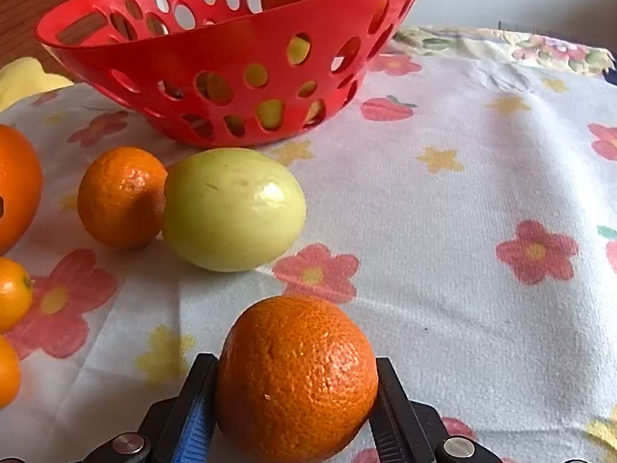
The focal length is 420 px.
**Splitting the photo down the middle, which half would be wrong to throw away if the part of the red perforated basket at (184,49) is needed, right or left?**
left

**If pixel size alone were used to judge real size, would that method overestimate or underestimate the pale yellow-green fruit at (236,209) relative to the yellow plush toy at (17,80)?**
overestimate

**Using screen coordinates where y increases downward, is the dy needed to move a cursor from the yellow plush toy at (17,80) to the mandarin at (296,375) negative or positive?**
positive

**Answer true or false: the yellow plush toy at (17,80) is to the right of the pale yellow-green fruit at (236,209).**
false

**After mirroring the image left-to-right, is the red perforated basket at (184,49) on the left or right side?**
right

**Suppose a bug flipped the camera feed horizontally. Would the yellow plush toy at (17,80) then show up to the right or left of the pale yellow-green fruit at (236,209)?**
right

